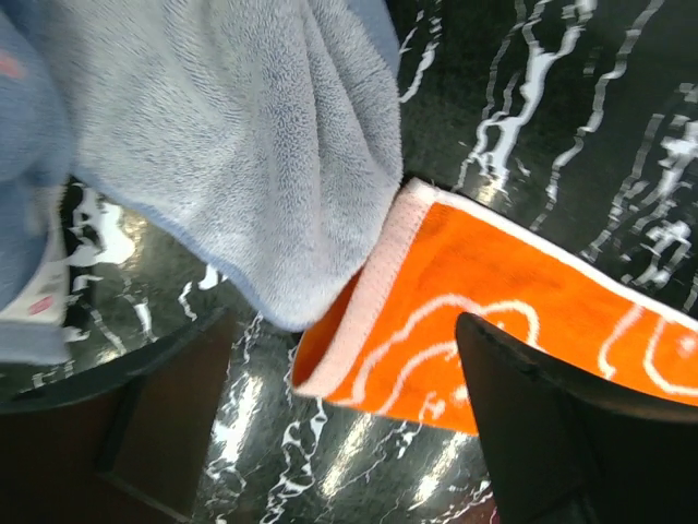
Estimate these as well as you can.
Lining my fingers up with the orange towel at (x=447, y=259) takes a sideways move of 51 millimeters right.
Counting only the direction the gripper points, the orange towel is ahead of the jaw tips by 60 millimeters.
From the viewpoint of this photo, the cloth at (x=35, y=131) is 142 millimeters away.
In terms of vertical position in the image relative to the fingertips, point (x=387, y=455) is further down.
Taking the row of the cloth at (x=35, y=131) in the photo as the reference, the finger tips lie below it.
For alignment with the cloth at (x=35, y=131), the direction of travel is left.
